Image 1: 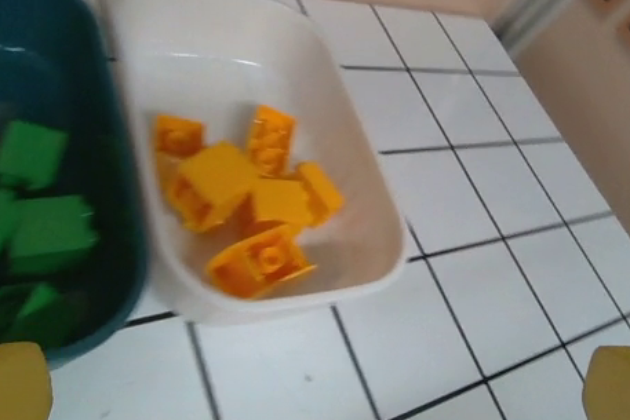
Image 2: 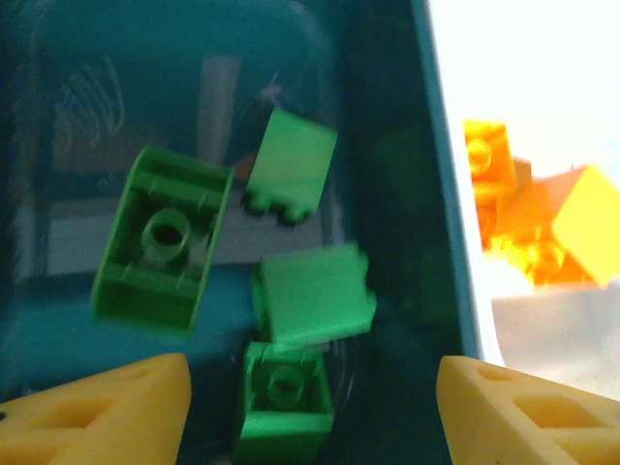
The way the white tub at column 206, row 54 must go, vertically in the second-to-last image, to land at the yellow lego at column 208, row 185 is down.
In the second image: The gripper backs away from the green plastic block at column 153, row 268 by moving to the right.
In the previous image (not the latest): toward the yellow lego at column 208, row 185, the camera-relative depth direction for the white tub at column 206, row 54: closer
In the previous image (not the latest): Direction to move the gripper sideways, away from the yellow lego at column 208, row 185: right.
